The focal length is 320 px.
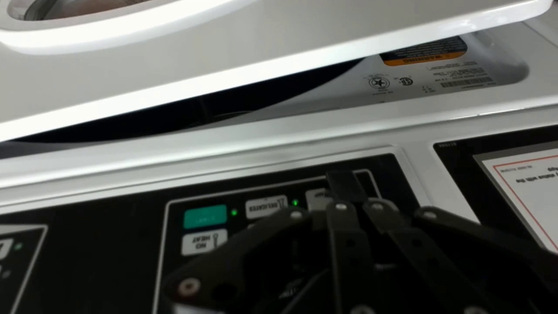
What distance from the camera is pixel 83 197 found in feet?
0.635

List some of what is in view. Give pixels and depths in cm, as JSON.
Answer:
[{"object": "white button", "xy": [318, 199], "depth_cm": 18.2}]

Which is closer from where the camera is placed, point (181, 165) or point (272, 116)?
point (181, 165)

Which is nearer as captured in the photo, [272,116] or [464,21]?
[464,21]

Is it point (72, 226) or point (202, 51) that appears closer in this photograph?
point (72, 226)

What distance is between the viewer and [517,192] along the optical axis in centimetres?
18.2

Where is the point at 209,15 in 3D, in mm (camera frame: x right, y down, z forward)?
(-60, -118, 264)

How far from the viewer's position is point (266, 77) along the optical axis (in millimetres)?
207

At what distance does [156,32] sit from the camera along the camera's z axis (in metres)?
0.262

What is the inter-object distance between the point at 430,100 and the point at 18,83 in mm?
309

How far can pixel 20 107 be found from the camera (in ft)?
0.715

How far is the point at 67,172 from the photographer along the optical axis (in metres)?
0.205

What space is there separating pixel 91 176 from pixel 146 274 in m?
0.085

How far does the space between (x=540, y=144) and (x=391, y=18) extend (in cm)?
12.4

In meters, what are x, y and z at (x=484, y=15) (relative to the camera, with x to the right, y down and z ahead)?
(0.126, -0.088, 0.198)

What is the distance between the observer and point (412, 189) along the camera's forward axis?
0.187 metres

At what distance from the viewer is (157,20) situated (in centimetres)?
26.6

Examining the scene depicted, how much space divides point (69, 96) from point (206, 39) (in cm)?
10.1
